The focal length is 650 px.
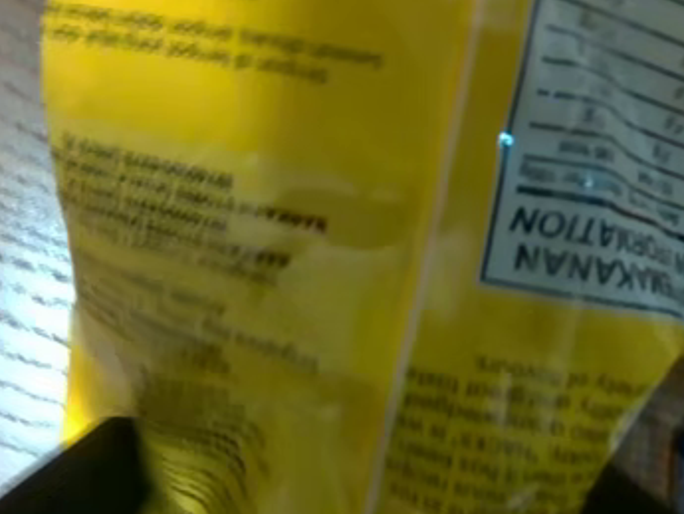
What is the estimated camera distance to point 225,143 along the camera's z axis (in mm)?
67

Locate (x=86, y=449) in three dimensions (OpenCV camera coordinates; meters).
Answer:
(-0.032, 0.024, 0.080)

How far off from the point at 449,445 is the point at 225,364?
0.03m

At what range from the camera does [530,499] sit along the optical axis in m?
0.07

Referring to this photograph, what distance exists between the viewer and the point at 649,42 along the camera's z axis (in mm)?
65

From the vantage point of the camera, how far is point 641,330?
0.07 metres

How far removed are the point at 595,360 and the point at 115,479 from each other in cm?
6.1

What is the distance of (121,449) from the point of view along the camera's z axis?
8.6 cm

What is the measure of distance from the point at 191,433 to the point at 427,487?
0.03m

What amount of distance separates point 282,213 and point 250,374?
2.0 centimetres

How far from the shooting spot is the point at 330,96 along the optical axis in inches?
2.55

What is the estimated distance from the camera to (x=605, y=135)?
0.215 feet

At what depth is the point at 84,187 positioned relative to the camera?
7.5 cm

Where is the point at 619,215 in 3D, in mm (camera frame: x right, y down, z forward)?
(28, -4, 66)

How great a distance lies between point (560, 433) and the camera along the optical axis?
0.07 metres

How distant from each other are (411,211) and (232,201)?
0.02 m

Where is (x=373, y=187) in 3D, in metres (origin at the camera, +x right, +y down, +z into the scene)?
(0.003, -0.007, 0.066)

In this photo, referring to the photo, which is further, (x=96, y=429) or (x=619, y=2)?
(x=96, y=429)

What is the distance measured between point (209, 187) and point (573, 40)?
0.132 ft
